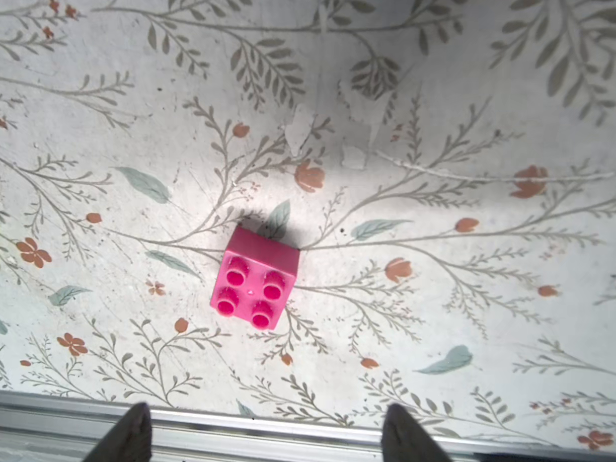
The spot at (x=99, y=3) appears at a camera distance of 0.114 meters.
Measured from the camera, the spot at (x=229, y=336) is 0.184 meters away.
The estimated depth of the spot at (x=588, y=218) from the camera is 0.142 meters.
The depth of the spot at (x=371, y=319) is 0.172 meters.
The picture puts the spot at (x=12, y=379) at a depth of 0.219 meters.
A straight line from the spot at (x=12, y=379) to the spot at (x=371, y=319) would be 0.252 meters long.
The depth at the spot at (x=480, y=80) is 0.121 meters.
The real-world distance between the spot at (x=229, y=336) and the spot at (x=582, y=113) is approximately 0.175 meters.
